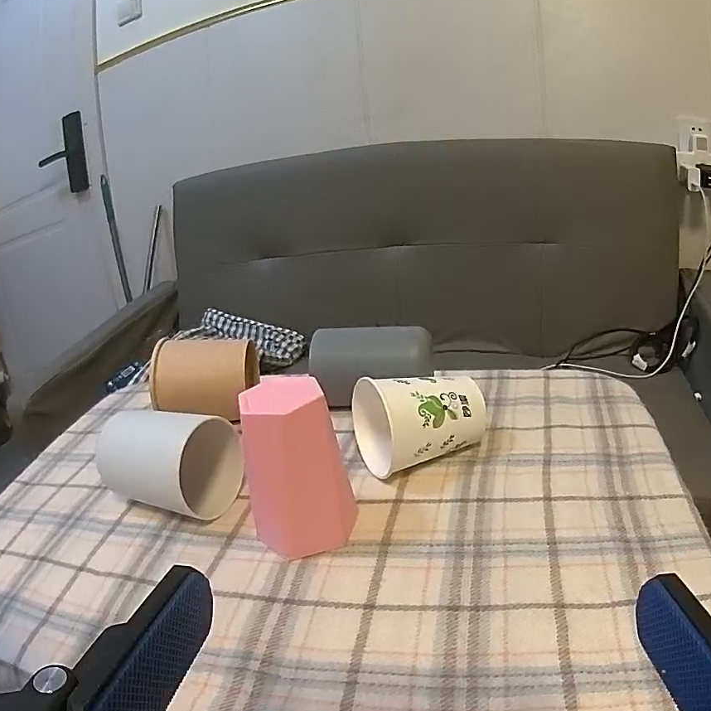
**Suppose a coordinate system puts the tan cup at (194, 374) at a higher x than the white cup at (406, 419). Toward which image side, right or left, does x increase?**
left

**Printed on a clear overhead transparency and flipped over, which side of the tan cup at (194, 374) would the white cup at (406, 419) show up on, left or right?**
left

